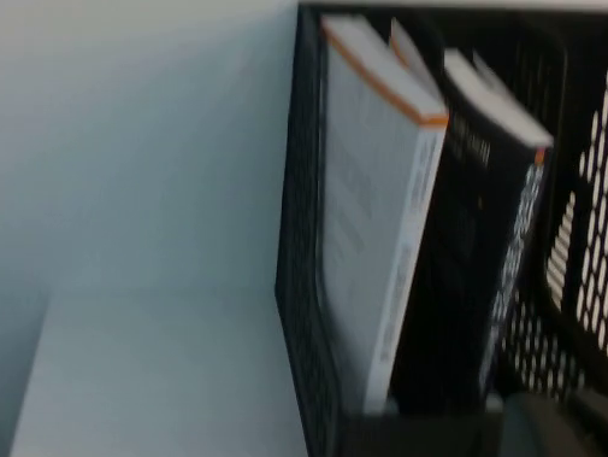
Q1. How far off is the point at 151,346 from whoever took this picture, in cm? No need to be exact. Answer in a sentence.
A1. In camera coordinates, the point at 151,346 has a depth of 59cm.

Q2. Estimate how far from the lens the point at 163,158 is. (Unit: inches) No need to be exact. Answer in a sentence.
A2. The range from the camera to the point at 163,158 is 23in.

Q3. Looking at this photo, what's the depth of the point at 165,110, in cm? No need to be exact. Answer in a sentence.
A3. Along the camera's viewing axis, the point at 165,110 is 58cm out.

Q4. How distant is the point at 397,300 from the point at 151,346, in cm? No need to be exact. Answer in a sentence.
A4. Going straight from the point at 151,346 to the point at 397,300 covers 28cm.

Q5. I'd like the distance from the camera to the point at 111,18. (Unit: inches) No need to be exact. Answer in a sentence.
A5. In camera coordinates, the point at 111,18 has a depth of 21in.

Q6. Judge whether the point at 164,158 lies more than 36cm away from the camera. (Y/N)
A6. Y

